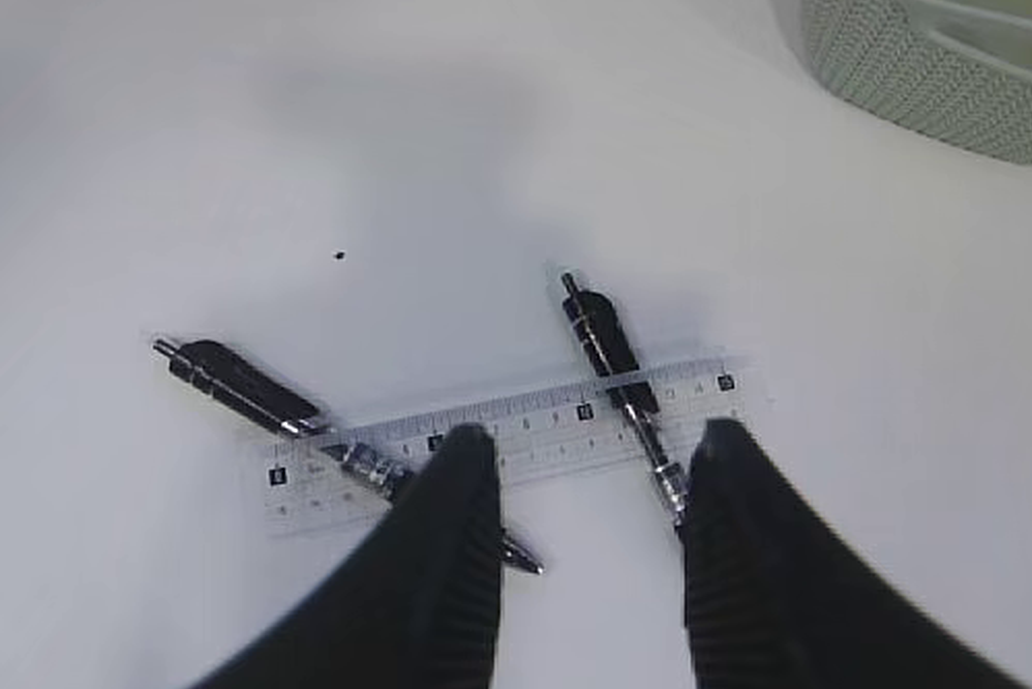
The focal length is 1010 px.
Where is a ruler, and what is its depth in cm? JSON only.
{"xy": [551, 433], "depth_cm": 33.5}
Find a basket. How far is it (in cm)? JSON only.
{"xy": [997, 83], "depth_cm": 33.1}
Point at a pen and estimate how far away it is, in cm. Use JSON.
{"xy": [207, 367], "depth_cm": 33.4}
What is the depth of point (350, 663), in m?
0.07
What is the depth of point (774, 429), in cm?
35.4
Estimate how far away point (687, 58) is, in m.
0.40
